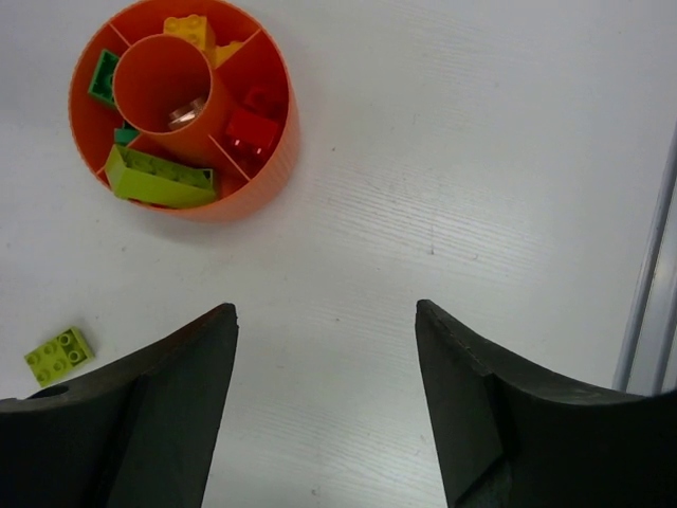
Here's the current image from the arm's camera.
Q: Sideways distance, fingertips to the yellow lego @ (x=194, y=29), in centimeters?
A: left by 9.6 cm
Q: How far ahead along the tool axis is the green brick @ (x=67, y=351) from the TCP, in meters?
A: approx. 0.082 m
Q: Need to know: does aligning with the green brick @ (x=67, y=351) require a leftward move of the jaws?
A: yes
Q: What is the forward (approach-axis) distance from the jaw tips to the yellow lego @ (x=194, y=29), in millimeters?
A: approx. 227 mm
